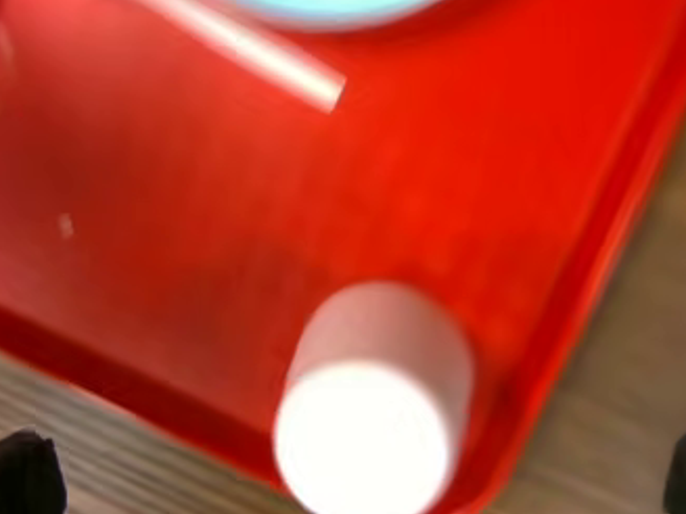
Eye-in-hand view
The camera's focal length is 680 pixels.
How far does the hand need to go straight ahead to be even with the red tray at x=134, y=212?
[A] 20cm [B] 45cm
[A] 20cm
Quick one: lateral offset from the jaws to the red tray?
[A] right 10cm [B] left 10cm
[B] left 10cm
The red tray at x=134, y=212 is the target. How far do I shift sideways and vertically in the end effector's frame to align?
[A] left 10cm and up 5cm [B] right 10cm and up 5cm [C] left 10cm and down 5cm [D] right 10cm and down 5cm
[C] left 10cm and down 5cm
